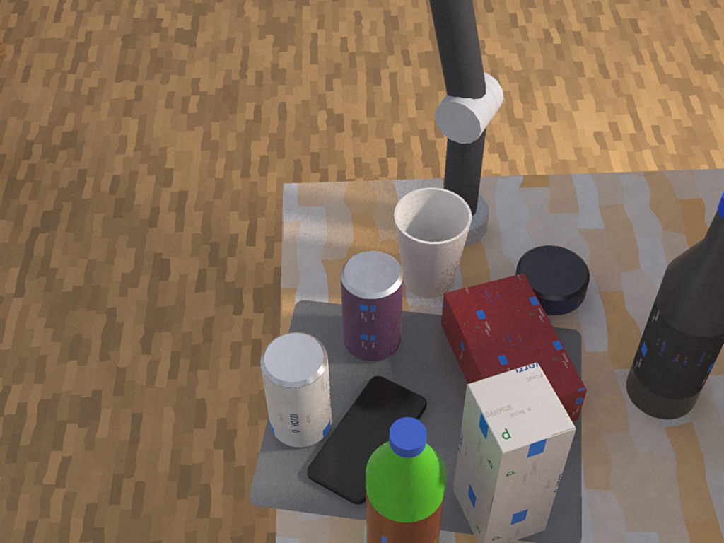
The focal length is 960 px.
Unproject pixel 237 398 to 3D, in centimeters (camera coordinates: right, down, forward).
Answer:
(-24.3, 24.7, 187.7)

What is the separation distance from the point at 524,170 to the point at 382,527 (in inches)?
61.10

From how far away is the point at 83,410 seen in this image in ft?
6.11

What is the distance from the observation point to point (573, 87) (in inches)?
97.21

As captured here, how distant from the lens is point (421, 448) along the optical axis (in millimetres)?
770

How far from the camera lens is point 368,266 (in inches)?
40.01

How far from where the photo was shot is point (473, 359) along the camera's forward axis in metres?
1.02

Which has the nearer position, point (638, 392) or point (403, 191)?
point (638, 392)

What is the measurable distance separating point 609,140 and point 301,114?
760 mm

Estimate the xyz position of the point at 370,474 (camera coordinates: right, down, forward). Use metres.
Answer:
(0.007, 0.172, 0.816)

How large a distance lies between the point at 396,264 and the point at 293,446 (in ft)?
0.72

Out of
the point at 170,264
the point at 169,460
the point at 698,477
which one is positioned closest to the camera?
the point at 698,477

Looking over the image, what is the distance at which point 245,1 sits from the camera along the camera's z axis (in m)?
2.73

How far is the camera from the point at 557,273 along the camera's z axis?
3.677 ft

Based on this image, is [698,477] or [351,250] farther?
[351,250]

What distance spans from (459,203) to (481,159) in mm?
61

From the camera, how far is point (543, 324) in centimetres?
104.2
